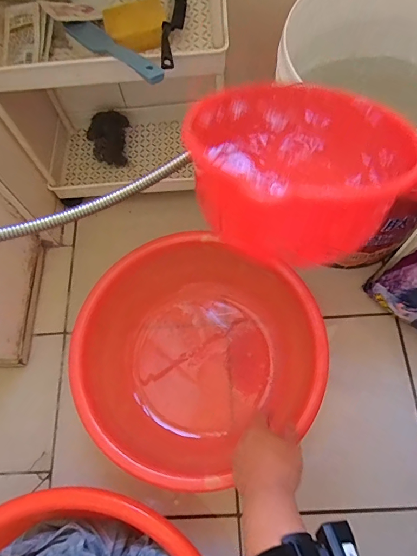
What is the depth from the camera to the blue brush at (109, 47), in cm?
51.2
